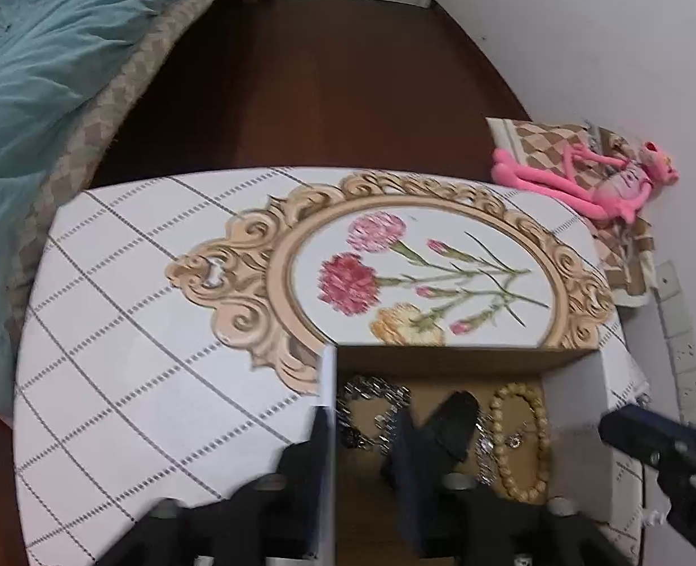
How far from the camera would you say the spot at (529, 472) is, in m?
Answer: 0.202
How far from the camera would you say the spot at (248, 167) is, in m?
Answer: 0.863
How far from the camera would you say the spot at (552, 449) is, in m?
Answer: 0.204
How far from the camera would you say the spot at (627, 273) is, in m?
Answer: 0.615
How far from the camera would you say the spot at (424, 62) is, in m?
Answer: 1.256
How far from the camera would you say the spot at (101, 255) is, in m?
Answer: 0.236
